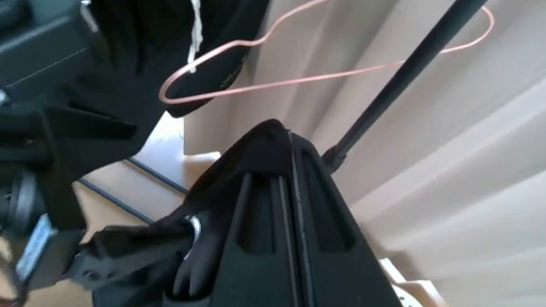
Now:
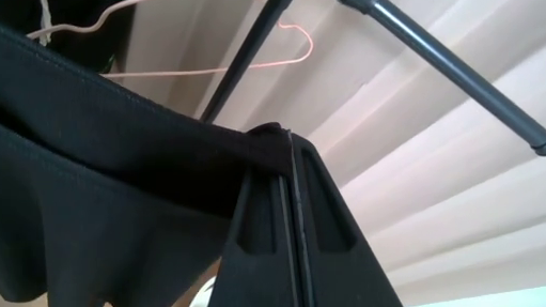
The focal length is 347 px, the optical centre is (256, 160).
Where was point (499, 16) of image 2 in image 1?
out of view
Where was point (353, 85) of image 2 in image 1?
[537, 68]
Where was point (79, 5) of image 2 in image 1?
[220, 10]
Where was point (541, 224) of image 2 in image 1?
out of view
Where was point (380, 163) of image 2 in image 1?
out of view
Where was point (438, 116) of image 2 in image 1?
out of view
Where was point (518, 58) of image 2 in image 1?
out of view
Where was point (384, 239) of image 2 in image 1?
out of view
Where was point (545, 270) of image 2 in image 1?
out of view
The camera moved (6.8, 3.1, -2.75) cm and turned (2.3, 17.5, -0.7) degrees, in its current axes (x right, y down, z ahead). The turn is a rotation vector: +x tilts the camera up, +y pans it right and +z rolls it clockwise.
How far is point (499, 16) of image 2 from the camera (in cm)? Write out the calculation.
Same point in image 1: out of view, so can't triangulate
Depth by eye ≈ 50.2 cm
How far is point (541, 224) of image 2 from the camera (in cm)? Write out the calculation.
Same point in image 1: out of view, so can't triangulate
Depth by eye ≈ 76.7 cm
